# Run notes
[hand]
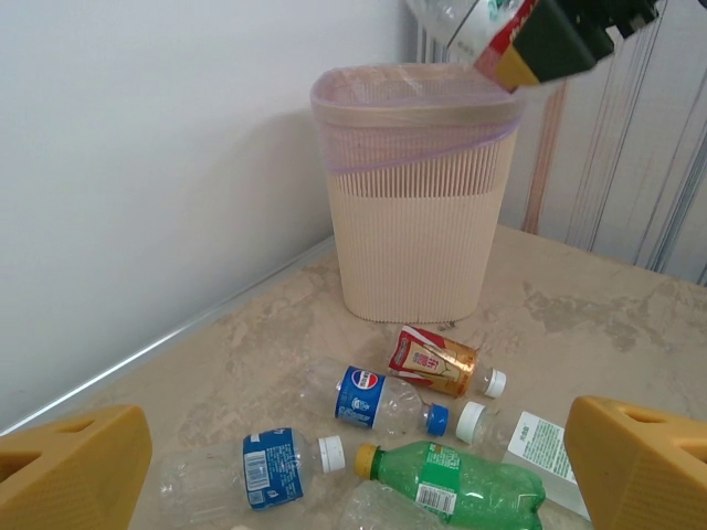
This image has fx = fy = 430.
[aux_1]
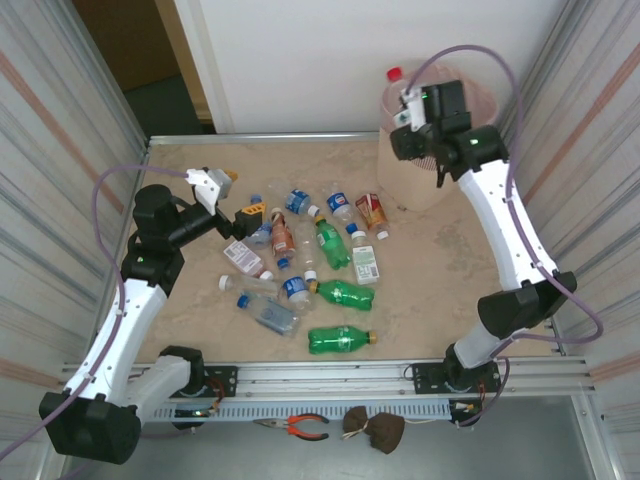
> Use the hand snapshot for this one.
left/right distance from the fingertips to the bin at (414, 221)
Should be 7 centimeters to the right.
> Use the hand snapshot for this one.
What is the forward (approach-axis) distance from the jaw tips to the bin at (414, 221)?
38 centimeters forward.
